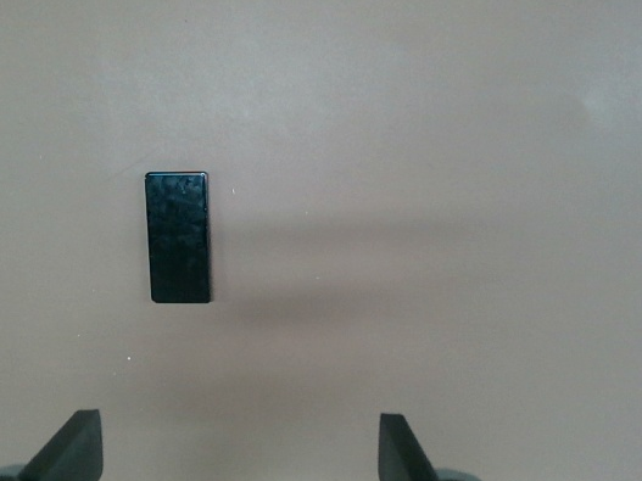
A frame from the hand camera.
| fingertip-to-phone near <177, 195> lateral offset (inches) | 4.0 to the left |
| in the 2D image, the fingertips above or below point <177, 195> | below |
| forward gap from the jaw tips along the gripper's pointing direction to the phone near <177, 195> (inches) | 15.7 |
